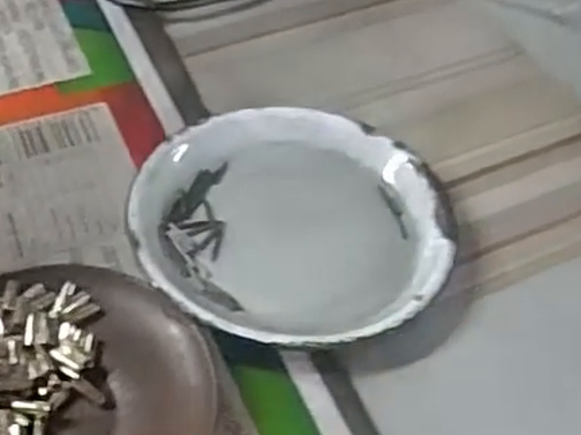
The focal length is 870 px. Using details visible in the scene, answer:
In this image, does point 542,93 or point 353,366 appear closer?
point 353,366

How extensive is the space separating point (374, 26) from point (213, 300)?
0.716 ft

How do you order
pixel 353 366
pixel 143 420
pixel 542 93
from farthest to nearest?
pixel 542 93 → pixel 353 366 → pixel 143 420

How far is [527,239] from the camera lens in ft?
1.272

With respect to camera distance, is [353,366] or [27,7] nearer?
[353,366]

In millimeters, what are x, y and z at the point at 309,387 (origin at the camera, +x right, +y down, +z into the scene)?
(7, 63, 325)

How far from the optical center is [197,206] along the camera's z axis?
0.377 meters

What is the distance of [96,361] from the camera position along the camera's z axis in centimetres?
31.7

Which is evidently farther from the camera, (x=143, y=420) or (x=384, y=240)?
(x=384, y=240)

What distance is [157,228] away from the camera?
0.363 m

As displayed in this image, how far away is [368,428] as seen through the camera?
1.035 feet

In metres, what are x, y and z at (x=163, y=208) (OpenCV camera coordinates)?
(-0.055, -0.004, 0.373)

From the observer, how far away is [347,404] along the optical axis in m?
0.322

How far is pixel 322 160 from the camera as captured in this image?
0.401 m

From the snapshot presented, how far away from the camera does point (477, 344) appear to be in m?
0.347

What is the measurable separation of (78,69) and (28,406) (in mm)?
202

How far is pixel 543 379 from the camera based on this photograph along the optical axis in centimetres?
34.0

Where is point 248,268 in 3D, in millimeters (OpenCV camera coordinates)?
(-18, 21, 362)

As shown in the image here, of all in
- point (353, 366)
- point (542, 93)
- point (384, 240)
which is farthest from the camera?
point (542, 93)

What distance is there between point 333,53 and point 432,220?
0.439 ft

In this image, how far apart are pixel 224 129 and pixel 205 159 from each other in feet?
0.062

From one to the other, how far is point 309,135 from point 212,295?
101 mm

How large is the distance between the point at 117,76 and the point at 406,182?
159 millimetres
